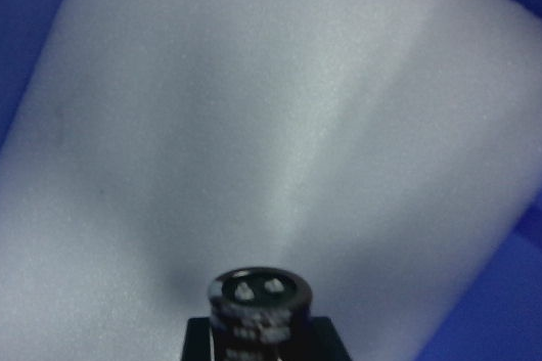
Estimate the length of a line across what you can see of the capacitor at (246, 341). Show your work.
Real size ≈ 2.7 cm
Opposite edges: (213, 341), (308, 341)
Size in the image = 308 - 213 = 95 px
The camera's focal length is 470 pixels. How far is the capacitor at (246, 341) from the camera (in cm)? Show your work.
Distance from the camera = focal length × real size / size in the image = 470 × 2.7 / 95 = 13.4 cm
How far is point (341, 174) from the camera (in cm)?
19.6
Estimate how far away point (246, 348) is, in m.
0.13
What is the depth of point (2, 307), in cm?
20.8
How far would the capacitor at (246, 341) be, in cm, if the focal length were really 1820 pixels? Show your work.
Distance from the camera = focal length × real size / size in the image = 1820 × 2.7 / 95 = 51.7 cm
